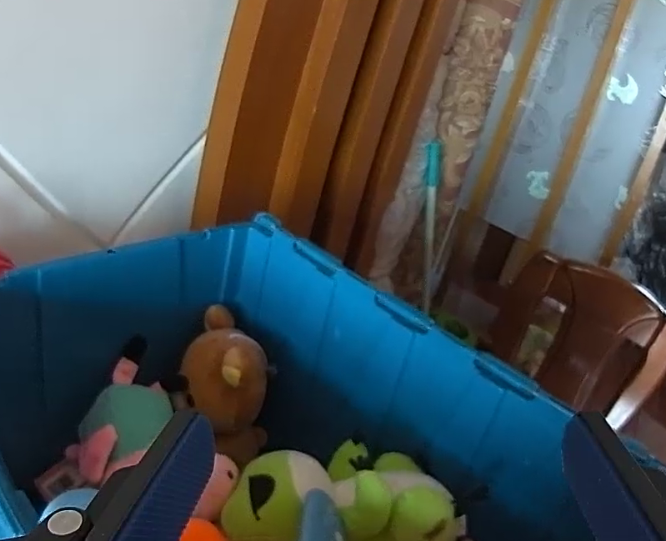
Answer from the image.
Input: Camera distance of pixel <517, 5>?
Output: The camera is 1.075 metres from pixel <517, 5>.
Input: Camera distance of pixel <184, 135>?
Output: The camera is 0.790 metres from pixel <184, 135>.
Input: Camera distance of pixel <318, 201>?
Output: The camera is 0.903 metres from pixel <318, 201>.
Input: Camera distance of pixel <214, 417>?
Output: The camera is 0.511 metres from pixel <214, 417>.
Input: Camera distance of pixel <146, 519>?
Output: The camera is 0.082 metres from pixel <146, 519>.
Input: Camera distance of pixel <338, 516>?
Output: The camera is 0.381 metres from pixel <338, 516>.
